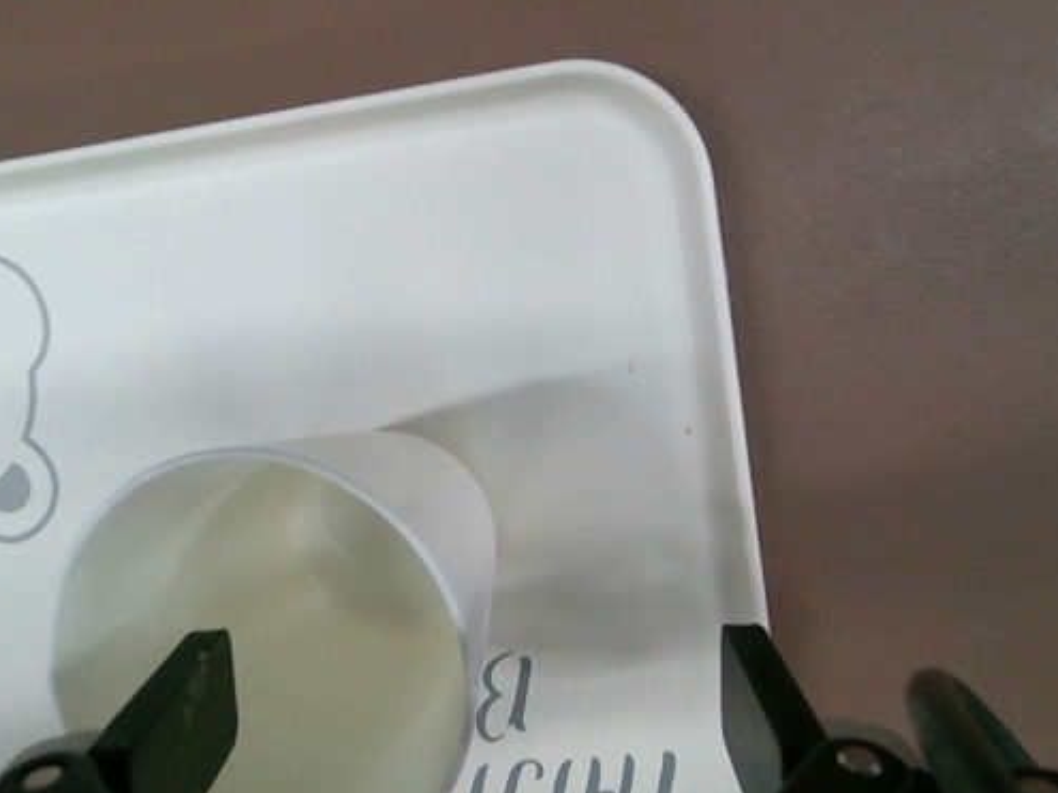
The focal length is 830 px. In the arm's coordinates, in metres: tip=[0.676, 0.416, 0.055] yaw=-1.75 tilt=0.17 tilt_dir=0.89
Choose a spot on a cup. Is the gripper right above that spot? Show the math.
Cup: at (338, 550)
Spot straight below the gripper: (476, 640)
Error right in the picture ≈ -0.048 m
Error up in the picture ≈ 0.001 m
Picture right, in the arm's axes = (cos(yaw), sin(yaw)) = (cos(-1.75), sin(-1.75)) = (-0.178, -0.984)
Picture up, in the arm's axes = (-sin(yaw), cos(yaw)) = (0.984, -0.178)
Move = error right × picture right + error up × picture up = -0.048 × (-0.178, -0.984) + 0.001 × (0.984, -0.178) = (0.010, 0.047) m
New position = tip + move = (0.676, 0.416) + (0.010, 0.047) = (0.686, 0.463) m
Distance to move = √(0.010² + 0.047²) = 0.048 m
Lined up (within 0.02 m)? 0.048 ≥ 0.02, so no
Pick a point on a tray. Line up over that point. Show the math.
Tray: at (475, 266)
Spot straight below the gripper: (476, 640)
Error right in the picture ≈ -0.010 m
Error up in the picture ≈ 0.077 m
Picture right, in the arm's axes = (cos(yaw), sin(yaw)) = (cos(-1.75), sin(-1.75)) = (-0.178, -0.984)
Picture up, in the arm's axes = (-sin(yaw), cos(yaw)) = (0.984, -0.178)
Move = error right × picture right + error up × picture up = -0.010 × (-0.178, -0.984) + 0.077 × (0.984, -0.178) = (0.078, -0.004) m
New position = tip + move = (0.676, 0.416) + (0.078, -0.004) = (0.754, 0.412) m
Distance to move = √(0.078² + (-0.004)²) = 0.078 m
Lined up before moving (within 0.02 m)? 0.078 ≥ 0.02, so no
